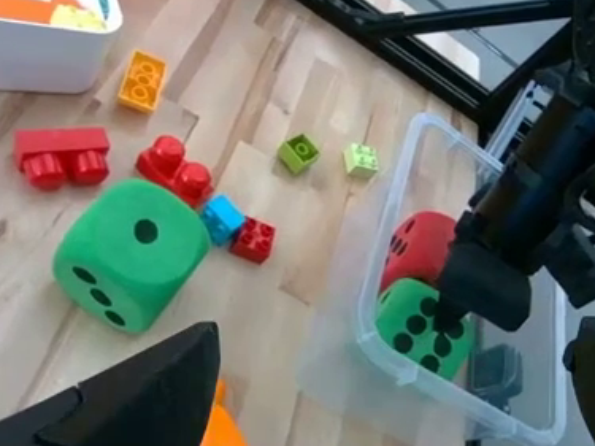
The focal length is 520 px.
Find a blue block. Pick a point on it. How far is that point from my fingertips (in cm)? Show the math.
Where the fingertips would meet: at (395, 340), depth ≈ 11.0 cm
Blue block: at (221, 215), depth ≈ 43.7 cm
Forward = object depth - fingertip depth = 43.7 - 11.0 = 32.7 cm
Right of the fingertips ≈ -11.7 cm
Down from the fingertips ≈ -4.9 cm
Distance = sqrt(forward^2 + right^2 + down^2) = sqrt(32.7^2 + (-11.7)^2 + (-4.9)^2) = 35.1 cm
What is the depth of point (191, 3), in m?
0.580
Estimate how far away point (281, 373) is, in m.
0.437
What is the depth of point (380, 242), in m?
0.360
